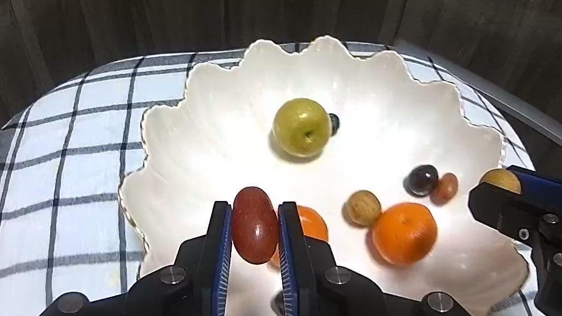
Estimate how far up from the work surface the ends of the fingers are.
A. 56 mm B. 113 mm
B

